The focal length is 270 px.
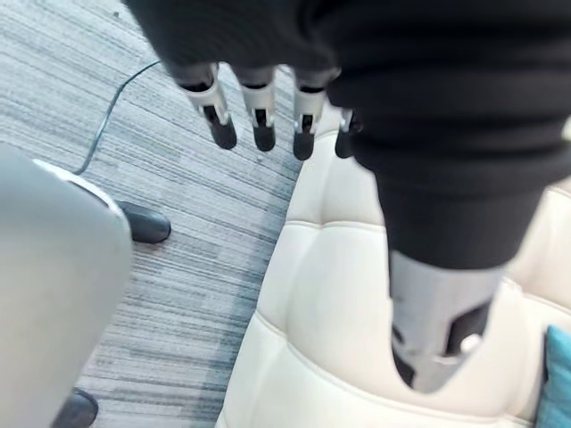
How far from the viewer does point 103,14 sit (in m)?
0.50

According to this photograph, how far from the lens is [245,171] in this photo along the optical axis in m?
0.61

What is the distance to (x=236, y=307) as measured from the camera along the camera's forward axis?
591 mm

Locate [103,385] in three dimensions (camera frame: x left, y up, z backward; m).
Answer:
(0.346, -0.301, -0.494)

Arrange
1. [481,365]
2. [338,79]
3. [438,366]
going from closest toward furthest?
[338,79] < [438,366] < [481,365]

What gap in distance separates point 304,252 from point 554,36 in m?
0.40

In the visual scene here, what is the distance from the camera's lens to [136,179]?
51.5 cm

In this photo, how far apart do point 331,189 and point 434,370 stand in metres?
0.36

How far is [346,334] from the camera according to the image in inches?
12.92

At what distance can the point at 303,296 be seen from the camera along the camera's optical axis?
0.39 meters

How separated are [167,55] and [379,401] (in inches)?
14.28

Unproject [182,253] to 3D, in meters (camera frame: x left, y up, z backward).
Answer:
(0.224, -0.063, -0.549)

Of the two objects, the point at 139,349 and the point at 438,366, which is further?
the point at 139,349

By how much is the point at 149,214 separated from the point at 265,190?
0.24 meters

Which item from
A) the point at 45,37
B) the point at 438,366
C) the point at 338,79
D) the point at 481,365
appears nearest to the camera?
the point at 338,79

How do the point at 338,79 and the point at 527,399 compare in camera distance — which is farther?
the point at 527,399

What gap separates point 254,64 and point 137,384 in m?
0.64

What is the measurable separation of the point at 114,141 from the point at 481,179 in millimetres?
597

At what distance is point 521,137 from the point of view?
1.86 inches

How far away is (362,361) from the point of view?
12.36 inches

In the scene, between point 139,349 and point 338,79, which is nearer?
point 338,79

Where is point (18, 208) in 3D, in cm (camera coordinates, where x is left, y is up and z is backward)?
(15.7, 0.8, -15.3)

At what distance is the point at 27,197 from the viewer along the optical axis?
158mm
